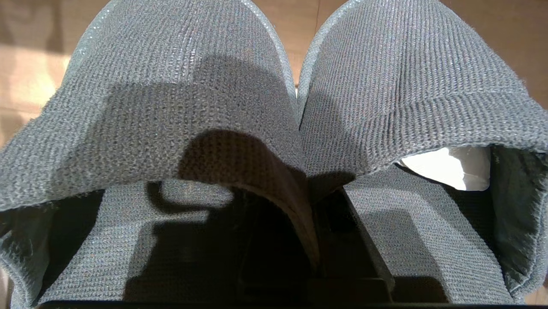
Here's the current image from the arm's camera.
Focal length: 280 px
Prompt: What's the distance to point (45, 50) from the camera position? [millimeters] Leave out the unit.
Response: 536

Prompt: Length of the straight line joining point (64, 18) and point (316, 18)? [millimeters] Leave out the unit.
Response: 494

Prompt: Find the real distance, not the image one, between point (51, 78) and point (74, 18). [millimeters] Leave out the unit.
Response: 126

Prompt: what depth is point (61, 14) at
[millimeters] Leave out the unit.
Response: 535

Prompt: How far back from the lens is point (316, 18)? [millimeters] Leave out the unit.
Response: 549

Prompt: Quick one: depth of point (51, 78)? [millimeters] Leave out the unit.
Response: 538

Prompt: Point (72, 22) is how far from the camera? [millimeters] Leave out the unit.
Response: 536

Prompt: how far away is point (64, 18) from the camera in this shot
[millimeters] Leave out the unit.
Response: 535

